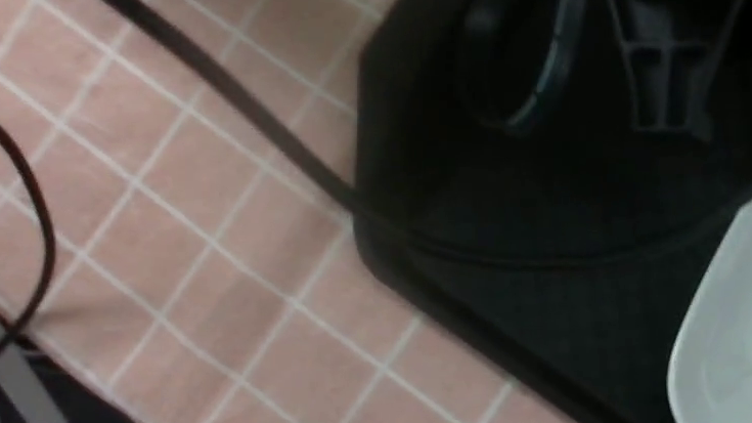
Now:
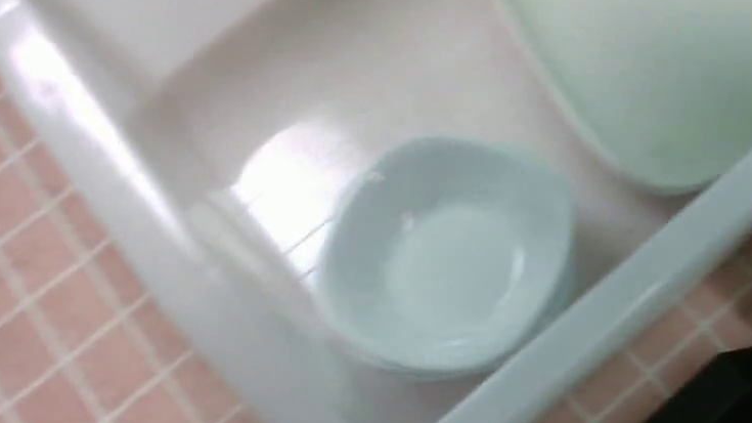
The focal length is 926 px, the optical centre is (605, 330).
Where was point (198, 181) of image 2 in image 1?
out of view
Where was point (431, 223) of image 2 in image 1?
out of view
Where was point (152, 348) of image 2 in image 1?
out of view
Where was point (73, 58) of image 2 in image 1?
out of view
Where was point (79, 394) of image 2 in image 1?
out of view
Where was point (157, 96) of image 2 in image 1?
out of view
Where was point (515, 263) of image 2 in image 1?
out of view
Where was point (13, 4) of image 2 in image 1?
out of view
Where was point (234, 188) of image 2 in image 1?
out of view
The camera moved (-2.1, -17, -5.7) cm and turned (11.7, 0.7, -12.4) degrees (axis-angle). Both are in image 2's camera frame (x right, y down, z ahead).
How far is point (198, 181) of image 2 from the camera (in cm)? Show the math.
Same point in image 1: out of view, so can't triangulate
Depth by eye ≈ 53.7 cm
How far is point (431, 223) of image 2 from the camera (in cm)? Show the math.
Same point in image 1: out of view, so can't triangulate
Depth by eye ≈ 51.1 cm
